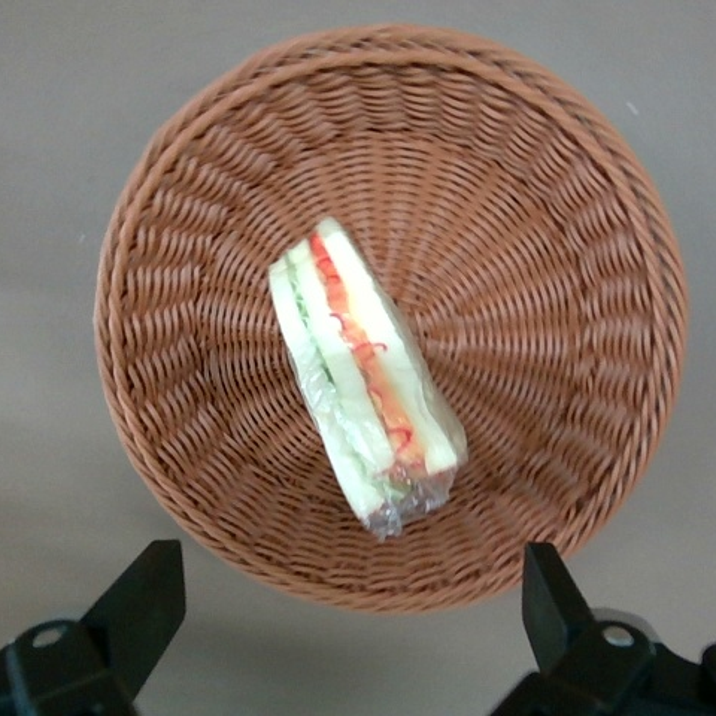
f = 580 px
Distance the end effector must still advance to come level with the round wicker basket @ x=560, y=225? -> 16.5 centimeters in the pointing direction.
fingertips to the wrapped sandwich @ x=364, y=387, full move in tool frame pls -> The hand-frame displacement from the fingertips to the wrapped sandwich @ x=364, y=387 is 0.3 centimeters to the left, 3.0 centimeters up and 8.7 centimeters forward.
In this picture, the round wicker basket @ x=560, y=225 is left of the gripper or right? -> Right, as far as I can tell.
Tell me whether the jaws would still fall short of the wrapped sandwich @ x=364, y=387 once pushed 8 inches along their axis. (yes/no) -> No.
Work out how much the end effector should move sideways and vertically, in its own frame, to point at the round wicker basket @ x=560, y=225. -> It's 9.8 centimeters to the right and 10.1 centimeters up.
